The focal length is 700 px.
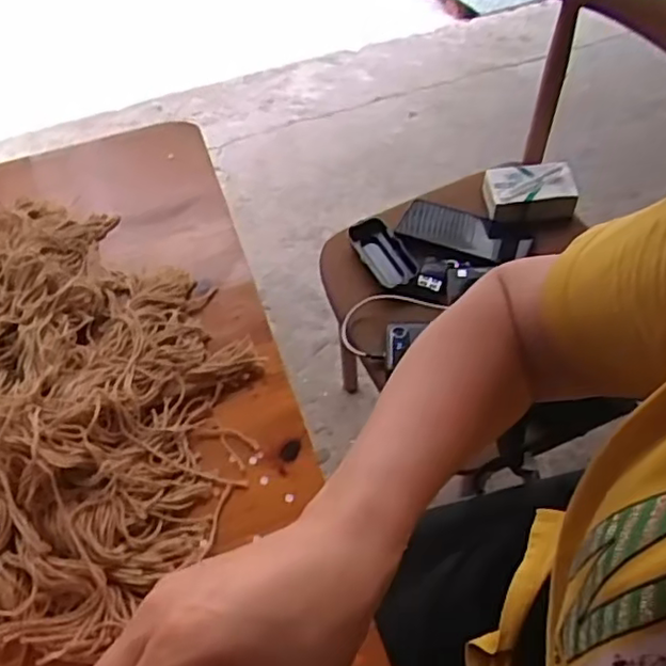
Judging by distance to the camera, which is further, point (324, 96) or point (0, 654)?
point (324, 96)

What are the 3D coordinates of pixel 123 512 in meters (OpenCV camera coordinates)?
(-0.124, 0.106, 0.411)

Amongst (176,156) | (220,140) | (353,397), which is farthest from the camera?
(220,140)

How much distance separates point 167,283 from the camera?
50.2 cm

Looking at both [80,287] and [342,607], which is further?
[80,287]

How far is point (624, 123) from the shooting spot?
5.163ft

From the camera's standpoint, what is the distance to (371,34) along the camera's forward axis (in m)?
2.25

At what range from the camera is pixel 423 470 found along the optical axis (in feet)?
1.03

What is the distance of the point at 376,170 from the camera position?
5.108 feet

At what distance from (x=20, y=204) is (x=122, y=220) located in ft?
0.25

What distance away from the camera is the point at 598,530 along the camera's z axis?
319mm

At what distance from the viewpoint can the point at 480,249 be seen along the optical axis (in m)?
0.95

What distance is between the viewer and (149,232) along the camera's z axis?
1.815 feet

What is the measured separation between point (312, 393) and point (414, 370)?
0.88 m

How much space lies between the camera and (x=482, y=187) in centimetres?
94.0

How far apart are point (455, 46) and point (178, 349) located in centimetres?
155.8

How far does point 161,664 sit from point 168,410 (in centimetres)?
24.3

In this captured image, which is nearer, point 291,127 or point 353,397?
point 353,397

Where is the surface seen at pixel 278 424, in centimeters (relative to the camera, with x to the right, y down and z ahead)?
(-3.6, 5.9, 45.2)

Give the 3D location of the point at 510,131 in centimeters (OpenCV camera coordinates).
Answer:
(42.9, -48.6, 168.4)

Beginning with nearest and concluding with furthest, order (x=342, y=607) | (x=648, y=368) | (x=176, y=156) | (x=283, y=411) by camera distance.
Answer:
1. (x=342, y=607)
2. (x=648, y=368)
3. (x=283, y=411)
4. (x=176, y=156)

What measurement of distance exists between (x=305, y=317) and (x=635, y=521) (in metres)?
1.05

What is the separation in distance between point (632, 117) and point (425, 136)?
46.4 cm
